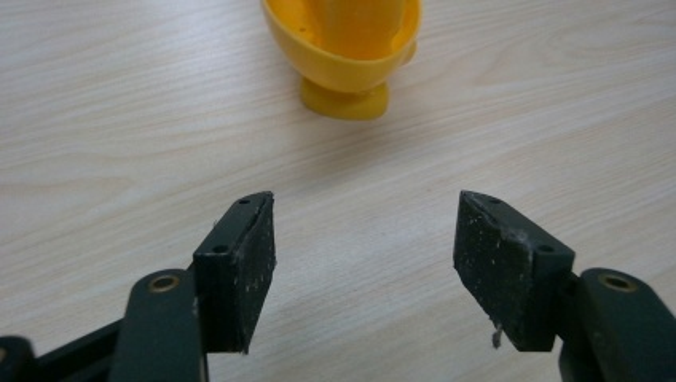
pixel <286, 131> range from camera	18 centimeters.
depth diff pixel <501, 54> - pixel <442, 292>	10 centimeters.
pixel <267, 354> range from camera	12 centimeters.
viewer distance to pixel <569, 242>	16 centimeters.
